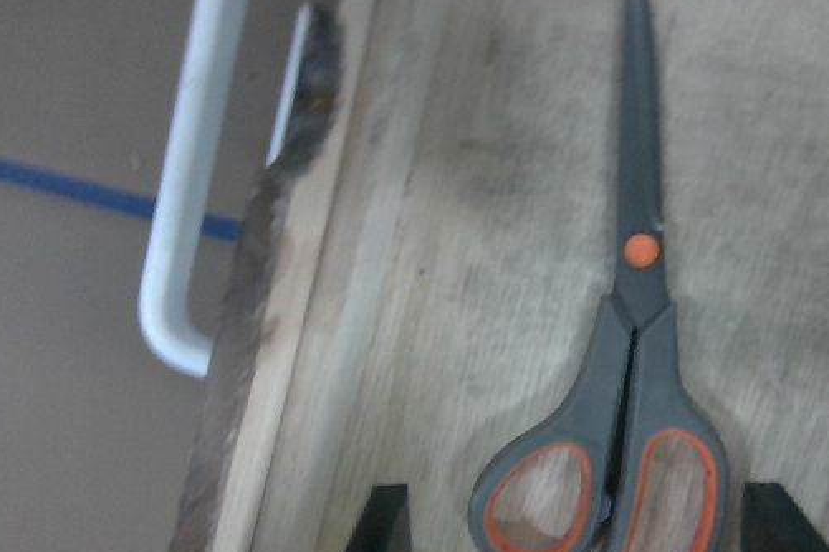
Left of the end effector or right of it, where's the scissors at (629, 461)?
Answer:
right
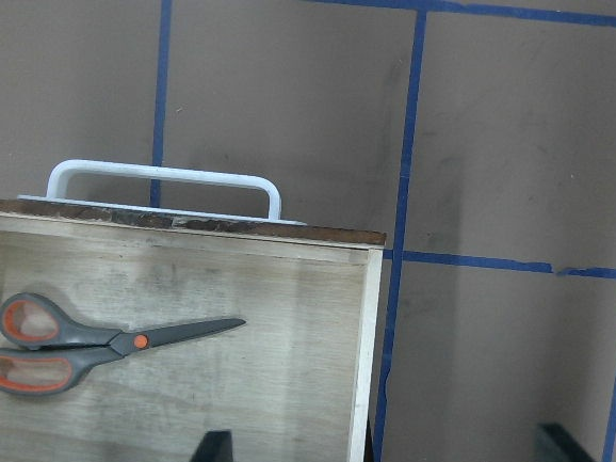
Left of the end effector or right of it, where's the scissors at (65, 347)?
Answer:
left
